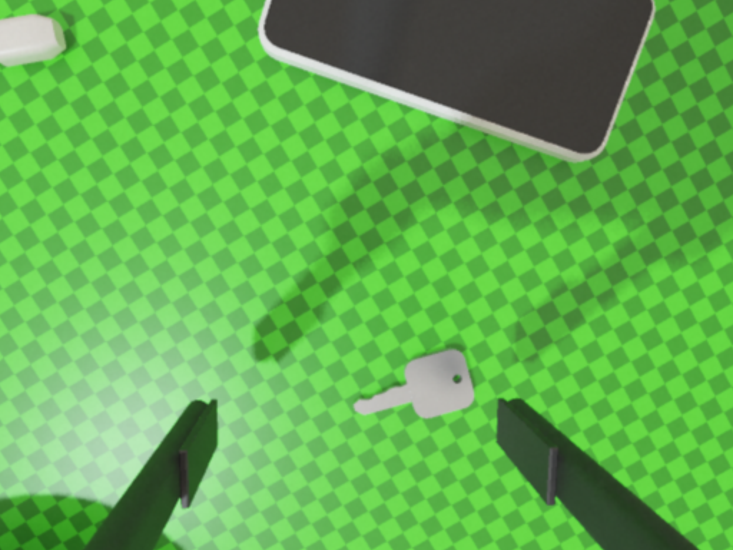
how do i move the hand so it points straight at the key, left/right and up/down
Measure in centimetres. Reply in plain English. I'd say 3.1 centimetres right and 0.1 centimetres up.
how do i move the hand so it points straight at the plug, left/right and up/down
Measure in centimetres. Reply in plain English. I'd say 12.6 centimetres left and 13.5 centimetres up.
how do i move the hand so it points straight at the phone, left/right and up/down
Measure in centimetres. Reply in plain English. I'd say 3.9 centimetres right and 14.4 centimetres up.
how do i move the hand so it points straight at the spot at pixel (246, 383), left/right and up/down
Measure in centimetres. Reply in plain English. I'd say 4.4 centimetres left and 0.1 centimetres up.
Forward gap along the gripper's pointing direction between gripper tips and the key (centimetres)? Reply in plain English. Estimated 3.1 centimetres.
